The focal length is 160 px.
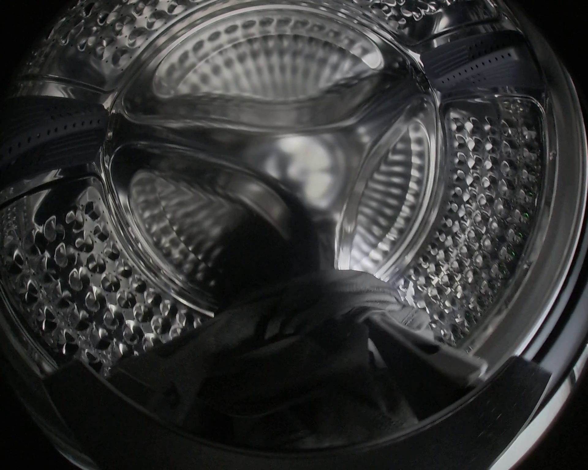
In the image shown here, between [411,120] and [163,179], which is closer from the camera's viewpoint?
[163,179]

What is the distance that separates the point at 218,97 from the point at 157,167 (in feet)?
0.315

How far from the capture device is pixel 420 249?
0.243 metres

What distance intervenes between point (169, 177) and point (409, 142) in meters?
0.330

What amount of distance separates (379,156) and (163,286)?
1.072 ft

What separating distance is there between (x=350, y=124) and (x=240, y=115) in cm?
10.6

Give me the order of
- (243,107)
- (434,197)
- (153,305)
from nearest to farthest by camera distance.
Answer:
1. (243,107)
2. (153,305)
3. (434,197)

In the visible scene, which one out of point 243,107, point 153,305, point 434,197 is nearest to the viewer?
point 243,107

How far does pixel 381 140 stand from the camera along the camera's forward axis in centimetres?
15.2

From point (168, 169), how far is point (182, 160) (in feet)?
0.067

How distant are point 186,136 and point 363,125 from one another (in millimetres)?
178

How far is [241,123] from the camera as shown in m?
0.120

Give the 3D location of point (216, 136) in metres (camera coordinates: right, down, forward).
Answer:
(-0.070, -0.090, 0.123)

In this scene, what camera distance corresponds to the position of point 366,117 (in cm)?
13.6

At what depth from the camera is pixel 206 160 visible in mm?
131

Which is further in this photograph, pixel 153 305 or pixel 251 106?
pixel 153 305

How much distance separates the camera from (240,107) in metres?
0.116

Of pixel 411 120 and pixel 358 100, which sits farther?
pixel 411 120

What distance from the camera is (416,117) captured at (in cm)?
16.7

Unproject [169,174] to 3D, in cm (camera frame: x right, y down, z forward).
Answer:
(-13.0, -6.3, 13.4)

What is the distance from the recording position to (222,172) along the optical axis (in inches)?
5.43

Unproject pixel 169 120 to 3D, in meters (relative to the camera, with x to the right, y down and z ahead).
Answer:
(-0.122, -0.112, 0.110)

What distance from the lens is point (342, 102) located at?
5.00 inches
